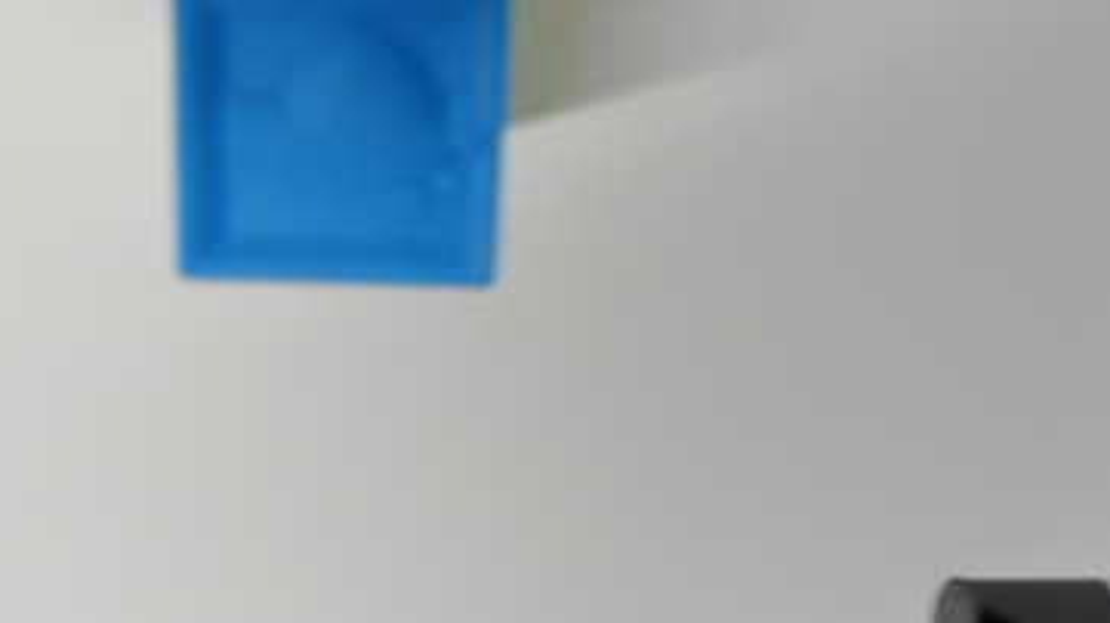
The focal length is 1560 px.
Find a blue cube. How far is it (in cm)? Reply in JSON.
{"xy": [340, 47], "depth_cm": 24.8}
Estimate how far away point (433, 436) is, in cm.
37.9
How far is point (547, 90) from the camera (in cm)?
35.4
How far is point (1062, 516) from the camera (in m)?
0.38
